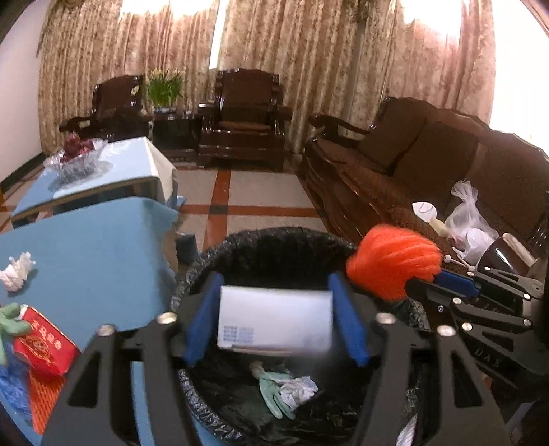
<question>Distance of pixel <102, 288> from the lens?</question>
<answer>It's roughly 24 cm from the lens.</answer>
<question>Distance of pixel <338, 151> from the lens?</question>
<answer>It's roughly 155 cm from the lens.</answer>
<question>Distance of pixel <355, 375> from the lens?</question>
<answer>It's roughly 30 cm from the lens.</answer>
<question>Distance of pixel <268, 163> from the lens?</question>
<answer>It's roughly 204 cm from the lens.</answer>
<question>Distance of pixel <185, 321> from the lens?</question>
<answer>It's roughly 7 cm from the lens.</answer>
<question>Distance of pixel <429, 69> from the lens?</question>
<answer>It's roughly 112 cm from the lens.</answer>
